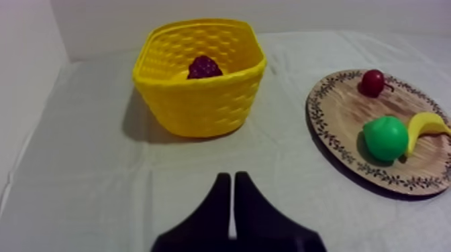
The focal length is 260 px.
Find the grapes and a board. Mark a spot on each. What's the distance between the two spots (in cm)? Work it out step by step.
Grapes: at (204, 66), depth: about 45.9 cm
Board: at (335, 100), depth: about 45.5 cm
Gap across the image: about 25.1 cm
Depth gap = 45.9 - 45.5 = 0.4 cm
Distance = sqrt(gap across the image^2 + depth gap^2) = sqrt(25.1^2 + 0.4^2) = 25.1 cm
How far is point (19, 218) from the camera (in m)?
0.290
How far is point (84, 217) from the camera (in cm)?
30.2
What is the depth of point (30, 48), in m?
0.440
